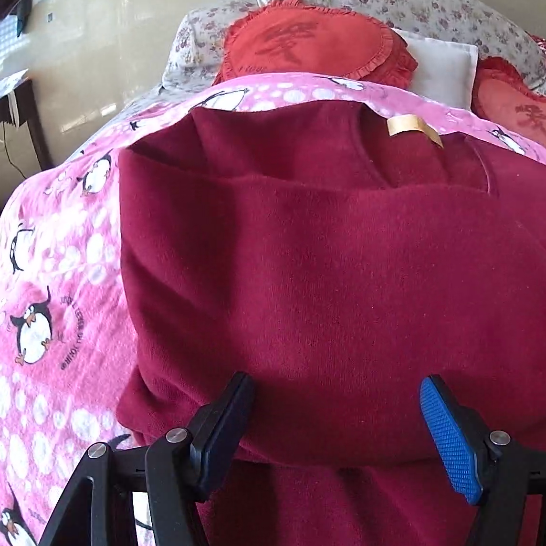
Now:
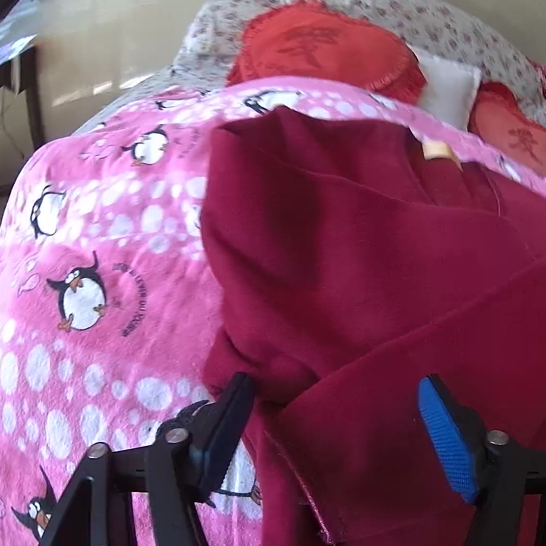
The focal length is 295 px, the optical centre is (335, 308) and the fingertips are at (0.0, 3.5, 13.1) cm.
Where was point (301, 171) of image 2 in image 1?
[210, 178]
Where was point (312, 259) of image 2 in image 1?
[223, 281]
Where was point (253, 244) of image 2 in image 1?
[163, 270]
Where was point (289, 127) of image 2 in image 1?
[203, 130]
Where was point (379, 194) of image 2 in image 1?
[312, 188]
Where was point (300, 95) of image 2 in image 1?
[247, 91]
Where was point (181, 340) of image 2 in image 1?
[108, 372]
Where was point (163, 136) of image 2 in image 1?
[108, 161]
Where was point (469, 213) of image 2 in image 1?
[433, 190]
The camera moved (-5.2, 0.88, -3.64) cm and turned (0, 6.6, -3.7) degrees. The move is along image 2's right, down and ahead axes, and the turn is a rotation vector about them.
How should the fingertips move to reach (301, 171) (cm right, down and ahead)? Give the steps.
In image 1: (210, 178)
Lens distortion: too large to triangulate
Estimated depth ≈ 15.9 cm
Right of the camera ≈ -2.0 cm
Down from the camera ≈ -8.0 cm
From the fingertips = (right, down, depth) - fingertips = (-2.0, -8.0, 15.9) - (0.0, 3.5, 13.1) = (-2.0, -11.5, 2.8) cm
Between the fingers? no
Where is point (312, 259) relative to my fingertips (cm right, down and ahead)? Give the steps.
In image 1: (223, 281)
Lens distortion: small
With the camera's turn undone = (223, 281) rotated by (0, -6.6, 3.7) degrees = (184, 271)
Shift in x = 184 - 312 = -128 px
Pixels from centre = 184 - 335 = -151 px
Depth = (focal length * move right - pixels from centre * move ahead) / shift = (295 * (-5.2) - (-151) * (-3.64)) / (-128) = (-1534 - 549.64) / (-128) = -2083.64 / (-128) = 16.3 cm
Right of the camera = (x - centre x) * depth / focal length = (312 - 335) * 16.3 / 295 = -1.3 cm
Down from the camera = (y - centre y) * depth / focal length = (259 - 308) * 16.3 / 295 = -2.7 cm
From the fingertips = (right, down, depth) - fingertips = (-1.3, -2.7, 16.3) - (0.0, 3.5, 13.1) = (-1.3, -6.2, 3.2) cm
Between the fingers? no
